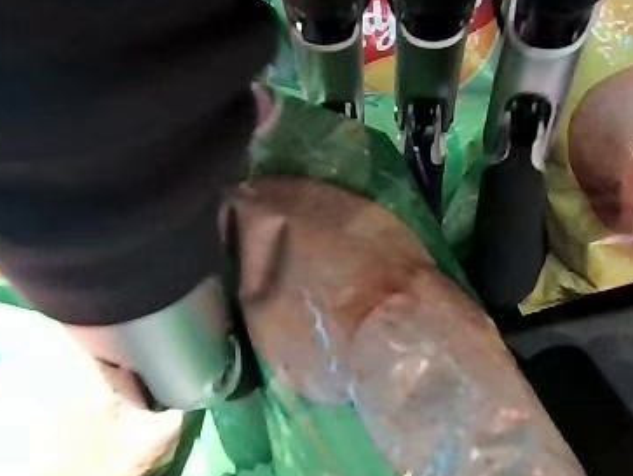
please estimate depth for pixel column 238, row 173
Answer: About 6.7 centimetres.
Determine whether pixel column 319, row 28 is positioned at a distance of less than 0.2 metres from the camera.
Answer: Yes.
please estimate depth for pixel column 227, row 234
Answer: About 9.3 centimetres.
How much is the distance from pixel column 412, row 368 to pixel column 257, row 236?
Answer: About 3.4 centimetres.
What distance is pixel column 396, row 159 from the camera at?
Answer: About 11.6 centimetres.
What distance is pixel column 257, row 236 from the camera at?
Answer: About 9.3 centimetres.
